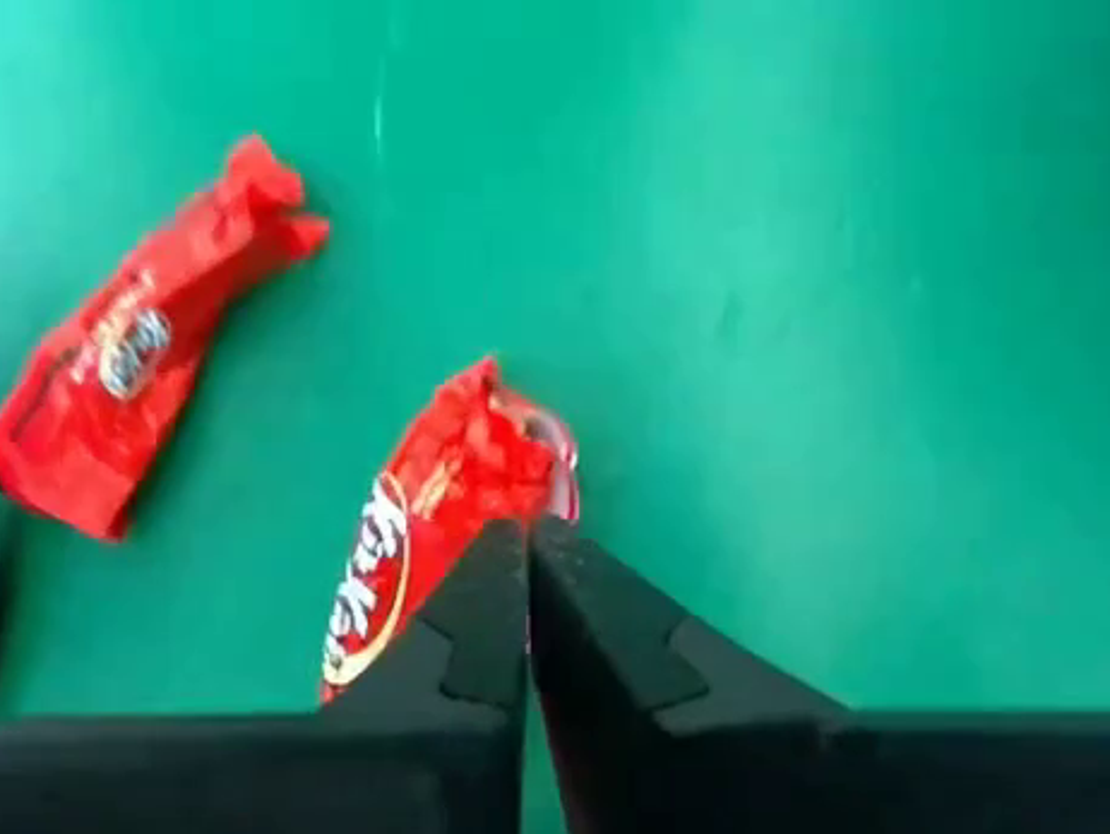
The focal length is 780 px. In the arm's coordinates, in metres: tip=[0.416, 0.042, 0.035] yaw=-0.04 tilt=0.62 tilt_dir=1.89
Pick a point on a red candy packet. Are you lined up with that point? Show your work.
Red candy packet: pixel (395, 520)
Spot straight below the gripper: (546, 571)
Offset right in the image ≈ -0.022 m
Offset up in the image ≈ 0.008 m
Image right, in the arm's axes = (cos(yaw), sin(yaw)) = (cos(-0.04), sin(-0.04)) = (0.999, -0.040)
Image up, in the arm's axes = (-sin(yaw), cos(yaw)) = (0.040, 0.999)
Move = offset right · image right + offset up · image up = -0.022 · (0.999, -0.040) + 0.008 · (0.040, 0.999) = (-0.022, 0.009) m
Goal = tip + move = (0.416, 0.042) + (-0.022, 0.009) = (0.394, 0.051) m
Length of the move = √((-0.022)² + 0.009²) = 0.024 m
Lined up (within 0.02 m)? 0.024 ≥ 0.02, so no
